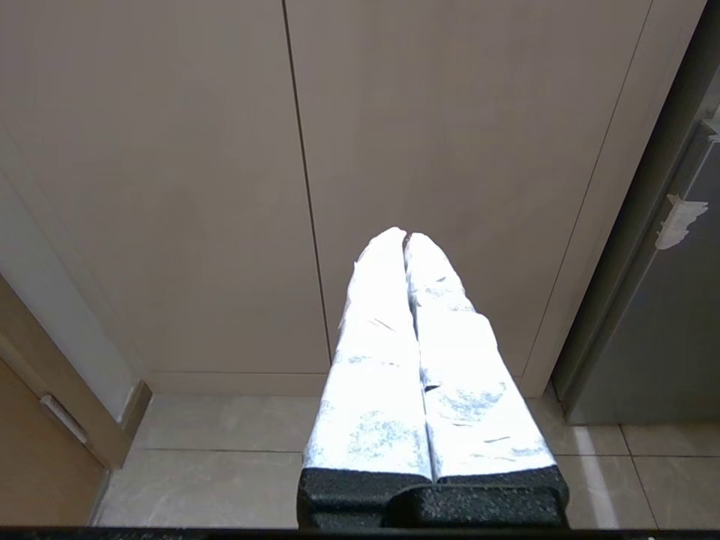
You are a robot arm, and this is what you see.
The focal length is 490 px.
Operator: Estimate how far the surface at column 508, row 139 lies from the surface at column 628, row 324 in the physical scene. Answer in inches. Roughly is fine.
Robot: The surface at column 628, row 324 and the surface at column 508, row 139 are 17 in apart.
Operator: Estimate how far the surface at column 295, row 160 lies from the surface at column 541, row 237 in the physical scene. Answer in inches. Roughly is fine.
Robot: The surface at column 541, row 237 and the surface at column 295, row 160 are 18 in apart.
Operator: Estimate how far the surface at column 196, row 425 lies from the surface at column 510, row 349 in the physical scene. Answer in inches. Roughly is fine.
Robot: The surface at column 510, row 349 and the surface at column 196, row 425 are 31 in apart.
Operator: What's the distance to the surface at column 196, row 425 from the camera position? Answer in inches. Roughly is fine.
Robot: The distance between the lens and the surface at column 196, row 425 is 48 in.
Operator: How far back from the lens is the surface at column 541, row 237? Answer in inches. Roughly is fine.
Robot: The depth of the surface at column 541, row 237 is 34 in.
